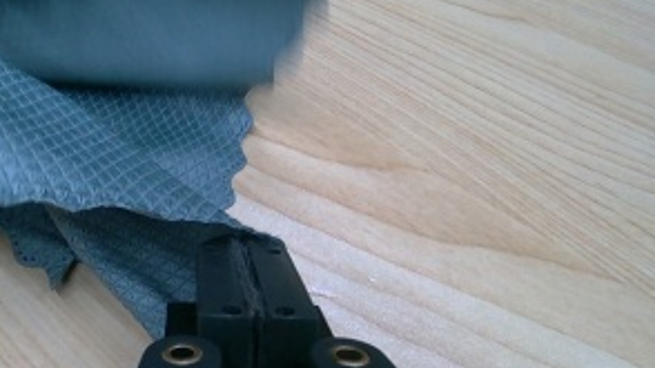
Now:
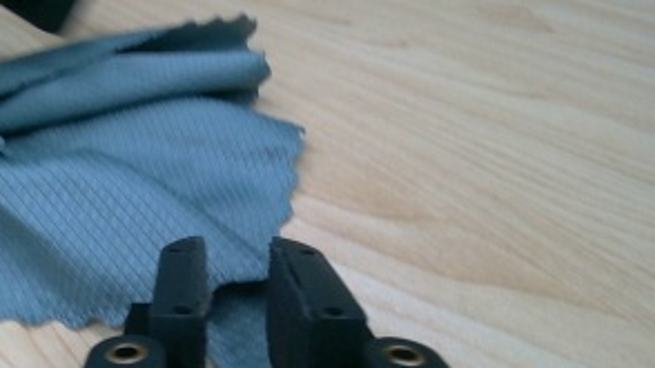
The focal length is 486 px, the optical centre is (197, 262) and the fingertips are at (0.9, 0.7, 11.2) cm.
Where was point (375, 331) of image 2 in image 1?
[344, 312]
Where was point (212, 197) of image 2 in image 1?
[158, 138]
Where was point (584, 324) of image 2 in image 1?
[577, 290]
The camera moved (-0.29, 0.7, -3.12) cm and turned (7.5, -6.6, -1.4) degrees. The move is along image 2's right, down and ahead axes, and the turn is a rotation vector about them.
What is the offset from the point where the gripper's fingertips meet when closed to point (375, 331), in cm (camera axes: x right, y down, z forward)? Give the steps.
Same point in image 1: (344, 312)
Lens distortion: small
With the camera's turn undone = (344, 312) rotated by (-7.5, 6.6, 1.4) degrees = (410, 386)
Shift in y = 386 - 331 = 55 px
Pixels from centre = 386 - 262 = 124 px
Depth = (focal length * move down - pixels from centre * move ahead) / shift = (486 * 0.7 - 124 * (-3.12)) / 55 = (340.2 - (-386.88)) / 55 = 727.08 / 55 = 13.2 cm
Right of the camera = (x - centre x) * depth / focal length = (375 - 197) * 13.2 / 486 = 4.8 cm
Down from the camera = (y - centre y) * depth / focal length = (331 - 262) * 13.2 / 486 = 1.9 cm
Offset = (right, down, depth) - fingertips = (4.8, 1.9, 13.2) - (0.9, 0.7, 11.2) = (3.9, 1.2, 2.0) cm
Is that point where the fingertips would close? maybe
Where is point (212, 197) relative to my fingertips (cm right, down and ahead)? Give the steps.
Same point in image 1: (158, 138)
Lens distortion: small
With the camera's turn undone = (158, 138) rotated by (-7.5, 6.6, 1.4) degrees = (217, 204)
Shift in y = 204 - 197 = 7 px, too small to triangulate
Estimated depth: about 17.1 cm
Right of the camera = (x - centre x) * depth / focal length = (212 - 197) * 17.1 / 486 = 0.5 cm
Down from the camera = (y - centre y) * depth / focal length = (197 - 262) * 17.1 / 486 = -2.3 cm
Offset = (right, down, depth) - fingertips = (0.5, -2.3, 17.1) - (0.9, 0.7, 11.2) = (-0.4, -3.0, 5.9) cm
Is that point where the fingertips would close? no
